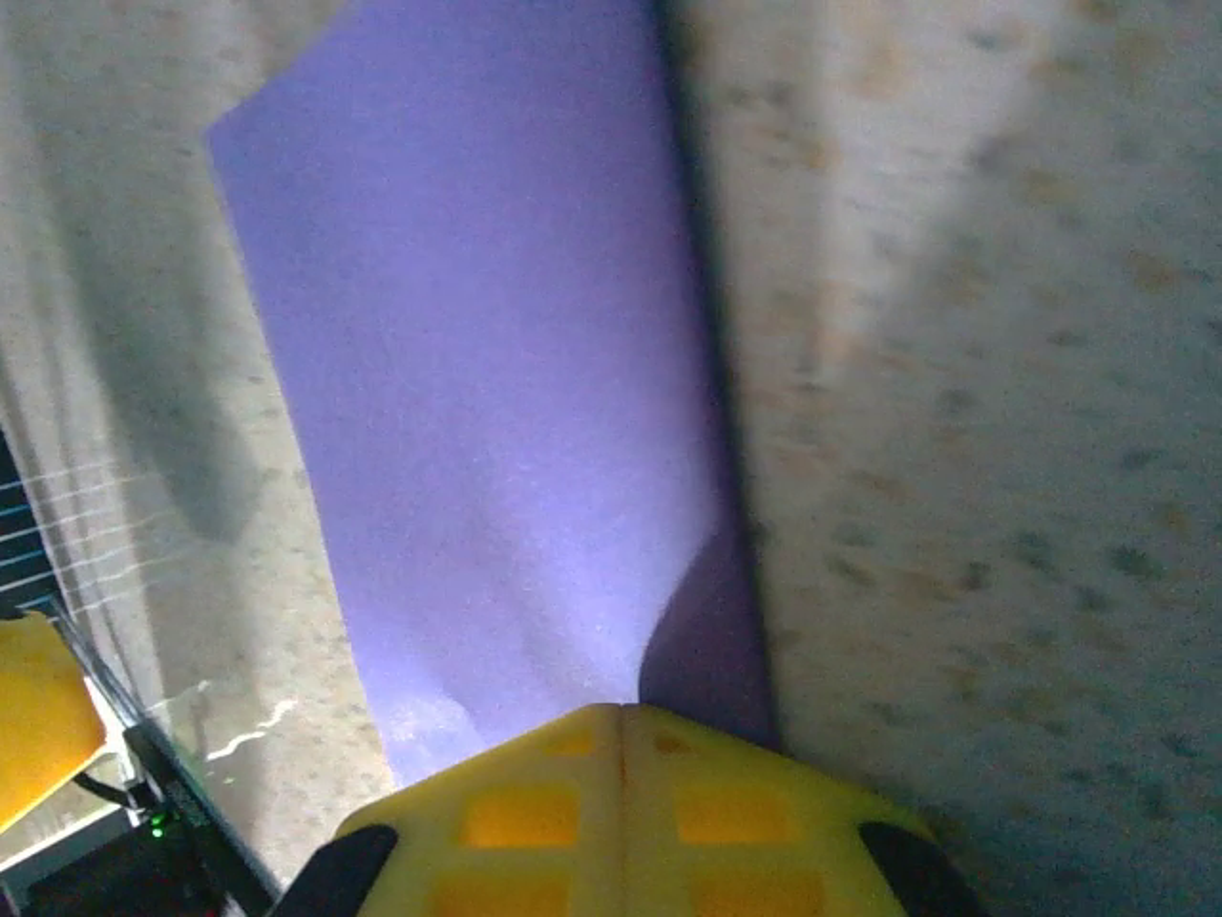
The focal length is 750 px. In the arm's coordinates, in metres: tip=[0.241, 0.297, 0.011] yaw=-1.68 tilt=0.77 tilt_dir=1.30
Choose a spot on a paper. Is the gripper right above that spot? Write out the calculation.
Paper: pixel (478, 383)
Spot straight below the gripper: (635, 735)
Gap right in the image: about -0.024 m
Gap up in the image: about 0.043 m
Image right, in the arm's axes = (cos(yaw), sin(yaw)) = (cos(-1.68), sin(-1.68)) = (-0.109, -0.994)
Image up, in the arm's axes = (-sin(yaw), cos(yaw)) = (0.994, -0.109)
Move = gap right * image right + gap up * image up = -0.024 * (-0.109, -0.994) + 0.043 * (0.994, -0.109) = (0.045, 0.019) m
Goal = tip + move = (0.241, 0.297) + (0.045, 0.019) = (0.286, 0.316) m
Length of the move = sqrt(0.045^2 + 0.019^2) = 0.049 m
Lined up (within 0.02 m)? 0.049 >= 0.02, so no
